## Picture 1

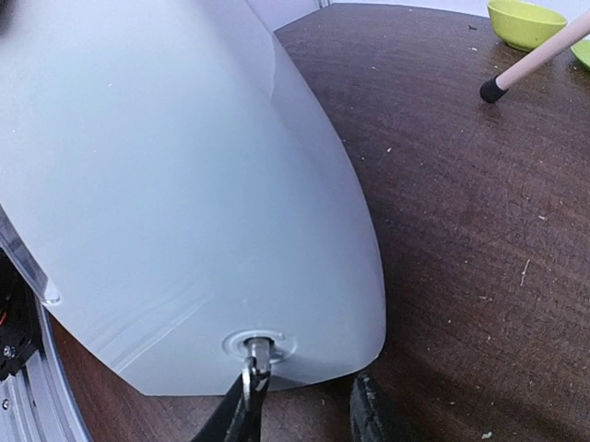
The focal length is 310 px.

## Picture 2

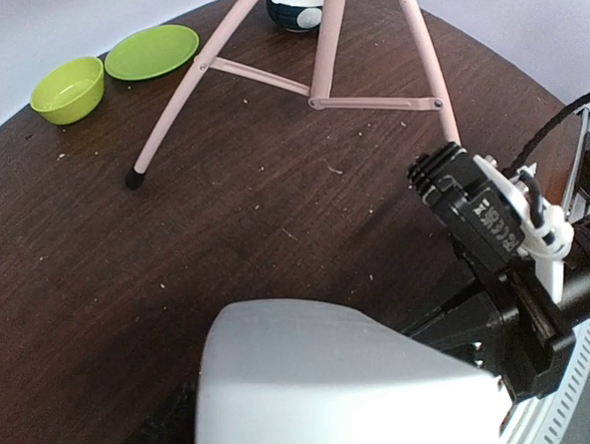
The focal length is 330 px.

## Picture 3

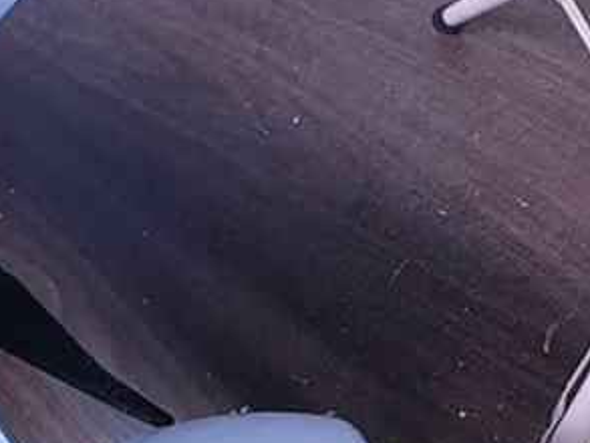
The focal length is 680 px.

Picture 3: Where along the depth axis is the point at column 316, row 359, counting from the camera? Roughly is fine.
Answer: Estimated at 380 mm.
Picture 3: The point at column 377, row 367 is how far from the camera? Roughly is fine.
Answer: I'd estimate 368 mm.
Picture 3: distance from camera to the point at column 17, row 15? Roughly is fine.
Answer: The camera is 621 mm from the point at column 17, row 15.
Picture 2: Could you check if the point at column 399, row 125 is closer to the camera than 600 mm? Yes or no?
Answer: Yes
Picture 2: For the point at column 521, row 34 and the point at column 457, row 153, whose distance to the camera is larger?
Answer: The point at column 521, row 34, I'd say.
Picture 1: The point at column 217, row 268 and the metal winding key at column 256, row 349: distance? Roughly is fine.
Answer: Somewhere around 28 mm.
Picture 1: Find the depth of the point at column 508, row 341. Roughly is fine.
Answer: I'd say 121 mm.
